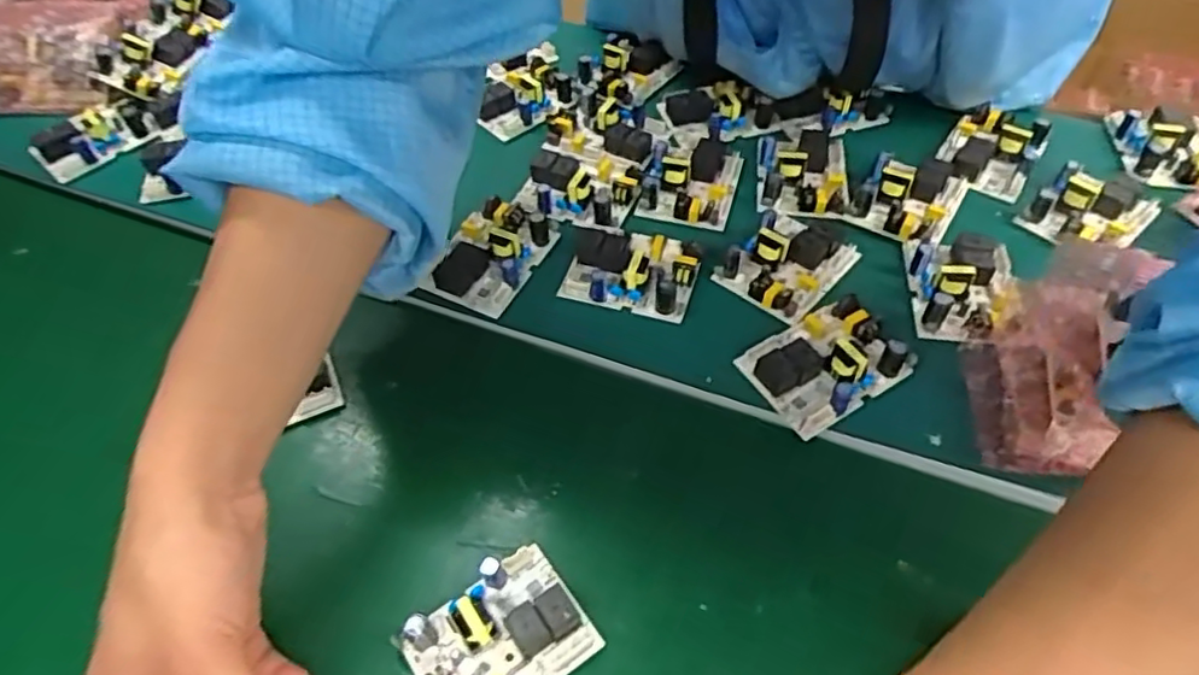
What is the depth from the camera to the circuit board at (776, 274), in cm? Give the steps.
Opposite edges: (729, 247), (816, 305)
Physical size parallel to the image plane ≈ 6.5 cm
Apparent size = √((816 - 729)² + (305 - 247)²) = 105 px
Focal length ≈ 730 px
Distance from the camera = focal length · physical size / apparent size = 730 · 6.5 / 105 = 45.2 cm
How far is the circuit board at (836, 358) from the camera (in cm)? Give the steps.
Opposite edges: (764, 399), (882, 325)
Physical size parallel to the image plane ≈ 7.8 cm
Apparent size = √((882 - 764)² + (399 - 325)²) = 139 px
Distance from the camera = focal length · physical size / apparent size = 730 · 7.8 / 139 = 41.0 cm
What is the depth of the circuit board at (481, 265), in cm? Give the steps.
Opposite edges: (518, 200), (449, 301)
Physical size parallel to the image plane ≈ 7.8 cm
Apparent size = √((518 - 449)² + (301 - 200)²) = 122 px
Distance from the camera = focal length · physical size / apparent size = 730 · 7.8 / 122 = 46.7 cm
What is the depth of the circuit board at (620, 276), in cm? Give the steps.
Opposite edges: (572, 257), (694, 285)
Physical size parallel to the image plane ≈ 7.8 cm
Apparent size = √((694 - 572)² + (285 - 257)²) = 125 px
Distance from the camera = focal length · physical size / apparent size = 730 · 7.8 / 125 = 45.6 cm
